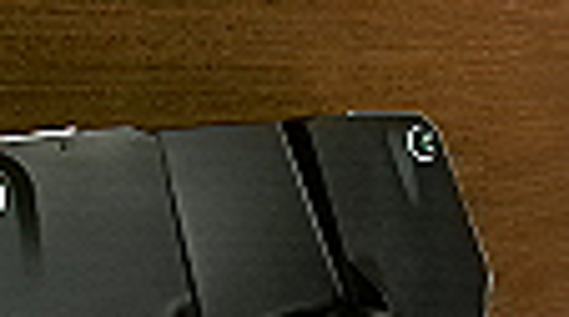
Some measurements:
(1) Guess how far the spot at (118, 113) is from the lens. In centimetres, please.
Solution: About 77.3 centimetres
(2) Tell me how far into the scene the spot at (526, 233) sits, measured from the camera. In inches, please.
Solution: About 41.9 inches
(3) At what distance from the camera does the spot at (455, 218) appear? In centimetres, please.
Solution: About 65.6 centimetres
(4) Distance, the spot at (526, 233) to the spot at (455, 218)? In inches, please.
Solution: About 20.7 inches
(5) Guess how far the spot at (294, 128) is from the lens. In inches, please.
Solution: About 24.1 inches
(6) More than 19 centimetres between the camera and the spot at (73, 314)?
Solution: Yes
